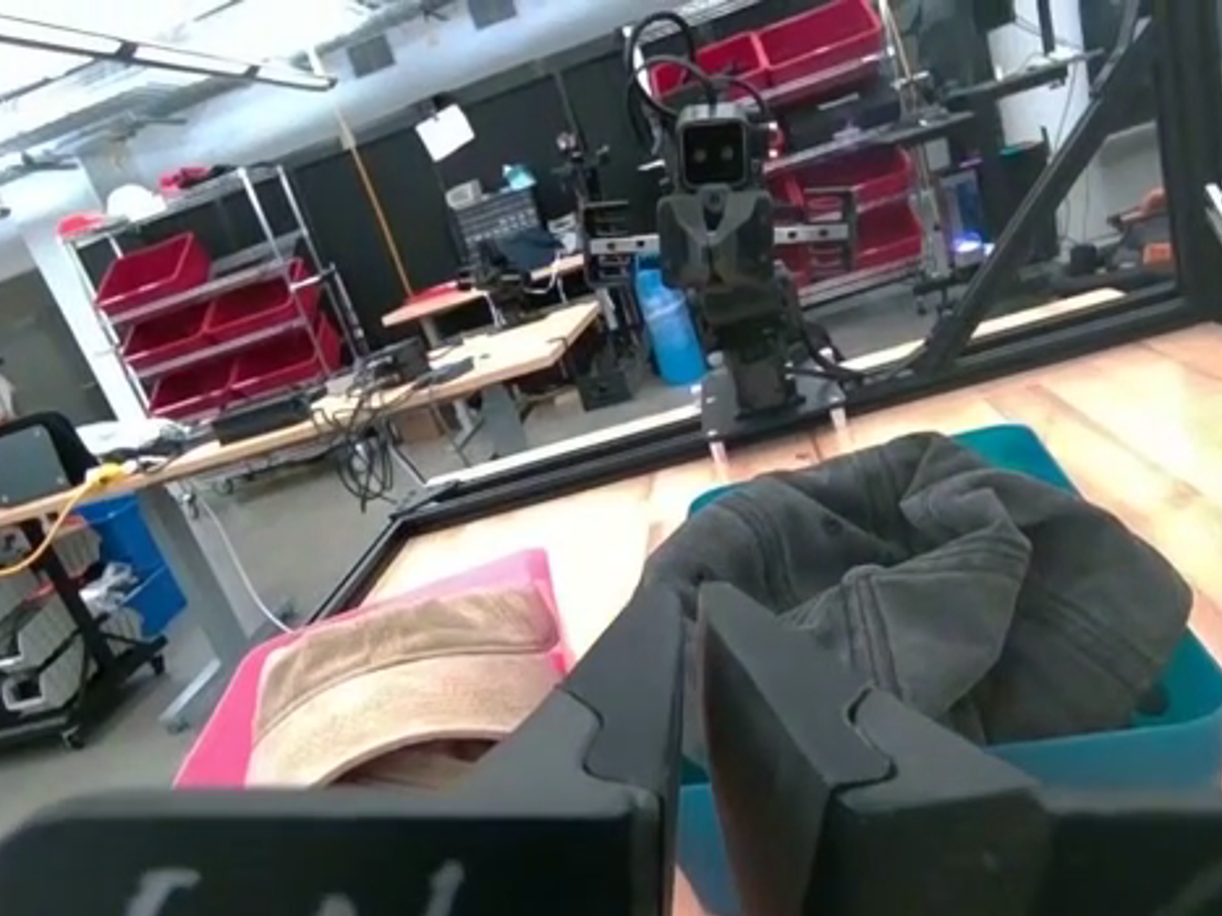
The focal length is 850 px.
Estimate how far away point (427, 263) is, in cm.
437.7
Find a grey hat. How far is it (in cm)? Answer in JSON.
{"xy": [922, 590], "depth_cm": 26.6}
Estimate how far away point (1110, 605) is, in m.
0.269
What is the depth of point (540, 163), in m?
4.241
